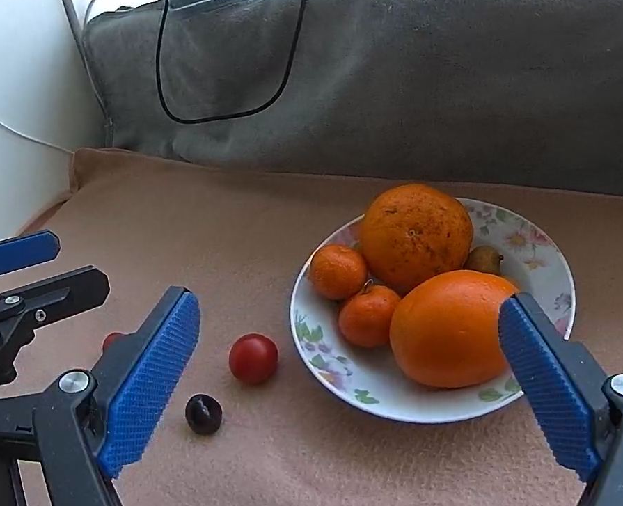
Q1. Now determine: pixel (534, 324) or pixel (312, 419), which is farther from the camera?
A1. pixel (312, 419)

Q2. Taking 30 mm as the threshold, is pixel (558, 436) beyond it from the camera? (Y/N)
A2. Y

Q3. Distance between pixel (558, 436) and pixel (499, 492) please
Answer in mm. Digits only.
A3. 146

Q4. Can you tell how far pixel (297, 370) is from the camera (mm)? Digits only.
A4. 274

